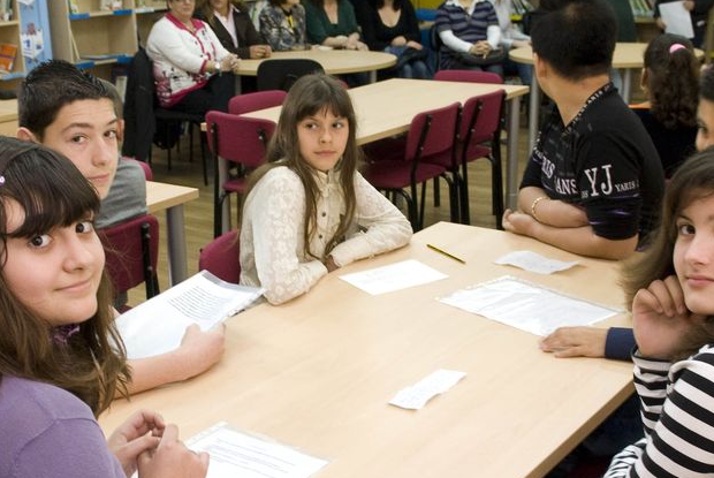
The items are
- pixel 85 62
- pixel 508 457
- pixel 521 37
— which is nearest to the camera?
pixel 508 457

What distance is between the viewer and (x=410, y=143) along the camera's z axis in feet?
15.5

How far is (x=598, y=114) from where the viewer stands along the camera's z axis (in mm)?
2718

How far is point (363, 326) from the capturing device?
2151mm

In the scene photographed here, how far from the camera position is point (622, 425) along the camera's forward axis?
7.30 feet

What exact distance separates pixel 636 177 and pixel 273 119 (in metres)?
2.29

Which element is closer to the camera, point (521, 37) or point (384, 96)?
point (384, 96)

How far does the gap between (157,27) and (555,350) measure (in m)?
5.17

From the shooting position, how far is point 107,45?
750 cm

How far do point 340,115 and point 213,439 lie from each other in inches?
47.6

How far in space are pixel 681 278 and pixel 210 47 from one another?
565 centimetres

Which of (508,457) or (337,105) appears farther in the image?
(337,105)

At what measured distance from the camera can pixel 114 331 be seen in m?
1.48

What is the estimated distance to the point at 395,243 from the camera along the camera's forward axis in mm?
2648

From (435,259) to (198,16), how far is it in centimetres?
490

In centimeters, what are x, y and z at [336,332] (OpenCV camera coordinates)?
(-4, 19, 212)

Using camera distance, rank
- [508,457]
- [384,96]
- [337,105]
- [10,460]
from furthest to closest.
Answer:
[384,96], [337,105], [508,457], [10,460]

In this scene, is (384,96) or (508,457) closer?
(508,457)

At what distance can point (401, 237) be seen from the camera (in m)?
2.67

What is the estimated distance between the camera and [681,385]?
1348mm

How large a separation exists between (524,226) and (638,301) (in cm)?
110

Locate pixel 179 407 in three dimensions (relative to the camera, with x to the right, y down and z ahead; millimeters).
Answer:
(-303, 287, 1769)

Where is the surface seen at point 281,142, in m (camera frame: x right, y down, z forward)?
(-0.19, -0.24, 2.65)
